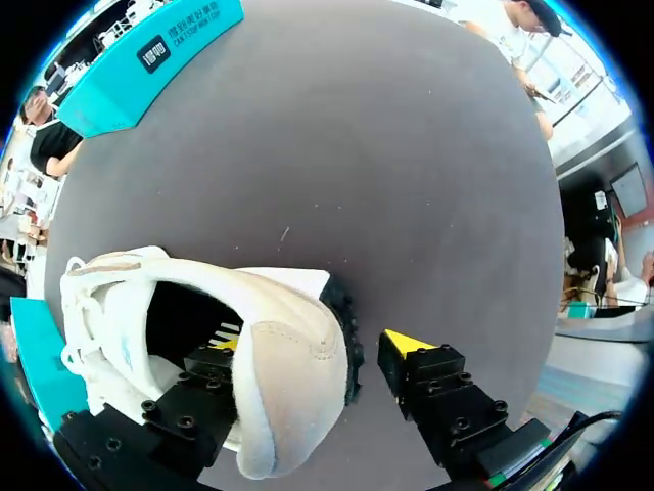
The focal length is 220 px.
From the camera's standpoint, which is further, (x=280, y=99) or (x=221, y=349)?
(x=280, y=99)

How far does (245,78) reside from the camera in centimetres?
19.1

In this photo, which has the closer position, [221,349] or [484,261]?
[221,349]

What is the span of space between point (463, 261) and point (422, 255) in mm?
41

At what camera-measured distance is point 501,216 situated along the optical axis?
0.533ft

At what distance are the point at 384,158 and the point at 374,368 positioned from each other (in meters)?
0.172

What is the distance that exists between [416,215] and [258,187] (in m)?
0.131

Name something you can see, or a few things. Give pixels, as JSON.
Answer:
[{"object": "shoe", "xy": [290, 378]}]

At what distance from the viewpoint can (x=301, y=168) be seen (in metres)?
0.169

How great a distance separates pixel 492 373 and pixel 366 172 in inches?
9.05

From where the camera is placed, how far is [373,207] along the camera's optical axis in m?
0.163

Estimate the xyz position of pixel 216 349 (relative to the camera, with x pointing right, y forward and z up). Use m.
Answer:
(-0.049, 0.081, -0.044)

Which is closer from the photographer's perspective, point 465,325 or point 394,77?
point 465,325

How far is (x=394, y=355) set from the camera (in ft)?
0.303

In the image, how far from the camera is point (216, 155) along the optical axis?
0.172 meters

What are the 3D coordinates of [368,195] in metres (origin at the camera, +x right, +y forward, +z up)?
(0.034, 0.165, 0.043)

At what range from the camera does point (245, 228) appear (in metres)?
0.161

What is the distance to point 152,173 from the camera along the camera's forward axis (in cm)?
17.2
